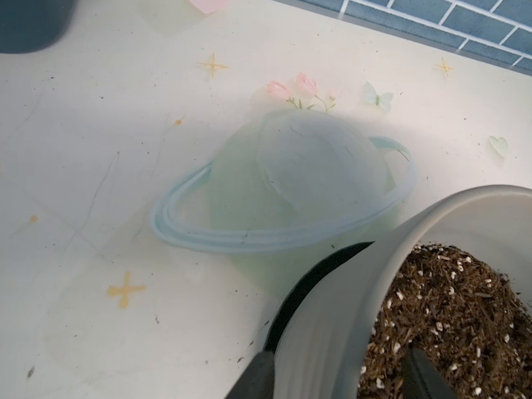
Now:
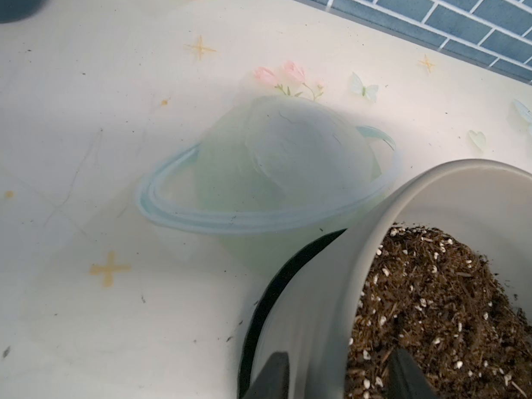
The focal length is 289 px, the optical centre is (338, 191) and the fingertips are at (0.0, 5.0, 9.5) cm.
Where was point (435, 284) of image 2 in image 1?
[452, 307]
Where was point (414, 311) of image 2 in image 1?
[430, 335]
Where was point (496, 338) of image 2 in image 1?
[518, 362]
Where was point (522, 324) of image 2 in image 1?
out of view
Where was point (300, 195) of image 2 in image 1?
[311, 211]
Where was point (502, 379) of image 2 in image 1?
out of view
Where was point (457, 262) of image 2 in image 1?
[476, 281]
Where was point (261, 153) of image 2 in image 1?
[272, 169]
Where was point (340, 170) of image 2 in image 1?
[352, 184]
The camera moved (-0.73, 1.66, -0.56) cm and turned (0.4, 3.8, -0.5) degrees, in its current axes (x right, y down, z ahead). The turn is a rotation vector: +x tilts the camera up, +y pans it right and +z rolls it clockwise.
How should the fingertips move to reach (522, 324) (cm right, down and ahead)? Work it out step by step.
Match in image 1: out of view, so can't triangulate
Depth by eye ≈ 18.9 cm
Right of the camera ≈ 12.0 cm
Down from the camera ≈ 8.1 cm
From the fingertips = (right, down, depth) - fingertips = (12.0, 8.1, 18.9) - (0.0, 5.0, 9.5) = (12.0, 3.1, 9.4) cm
Is that point where the fingertips would close? no
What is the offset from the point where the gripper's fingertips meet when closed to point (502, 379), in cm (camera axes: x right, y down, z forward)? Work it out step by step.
Match in image 1: out of view, so can't triangulate
Depth by eye ≈ 17.0 cm
Right of the camera ≈ 9.6 cm
Down from the camera ≈ 10.4 cm
From the fingertips = (right, down, depth) - fingertips = (9.6, 10.4, 17.0) - (0.0, 5.0, 9.5) = (9.6, 5.4, 7.5) cm
Is that point where the fingertips would close? no
